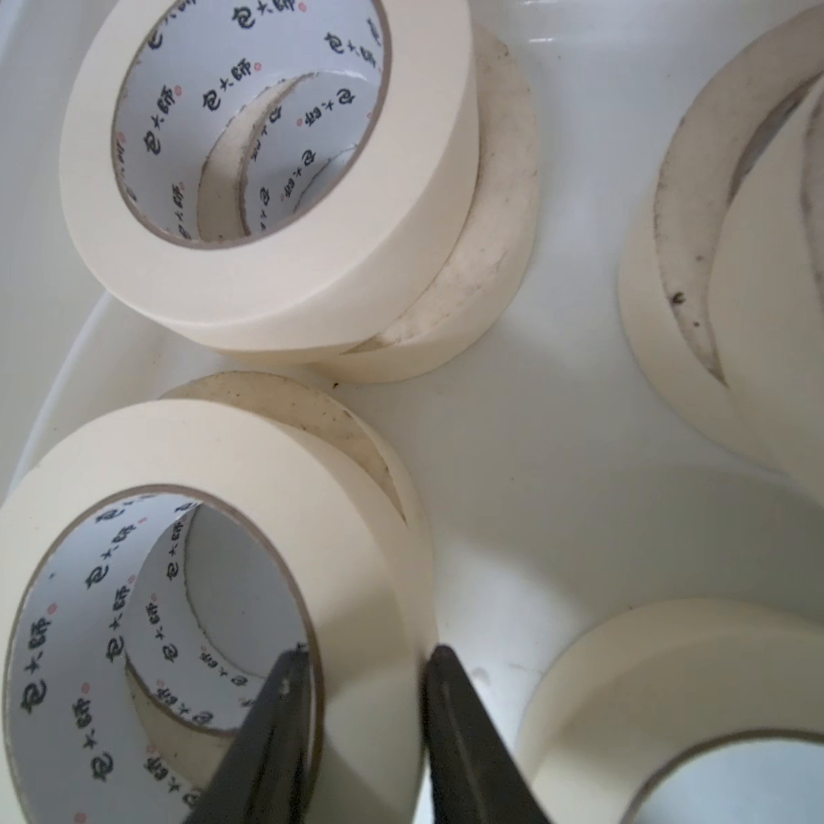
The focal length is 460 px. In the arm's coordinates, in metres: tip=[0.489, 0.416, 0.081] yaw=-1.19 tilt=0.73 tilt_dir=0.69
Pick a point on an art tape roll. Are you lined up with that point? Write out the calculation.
Art tape roll: pixel (684, 676)
Where the gripper would land, going straight down: (365, 675)
Offset right in the image ~ 0.067 m
Offset up in the image ~ -0.003 m
Image right, in the arm's axes = (cos(yaw), sin(yaw)) = (cos(-1.19), sin(-1.19)) = (0.372, -0.928)
Image up, in the arm's axes = (-sin(yaw), cos(yaw)) = (0.928, 0.372)
Move = offset right * image right + offset up * image up = 0.067 * (0.372, -0.928) + (-0.003) * (0.928, 0.372) = (0.022, -0.063) m
New position = tip + move = (0.489, 0.416) + (0.022, -0.063) = (0.511, 0.353) m
Length of the move = sqrt(0.022**2 + (-0.063)**2) = 0.067 m
Lined up (within 0.02 m)? 0.067 >= 0.02, so no
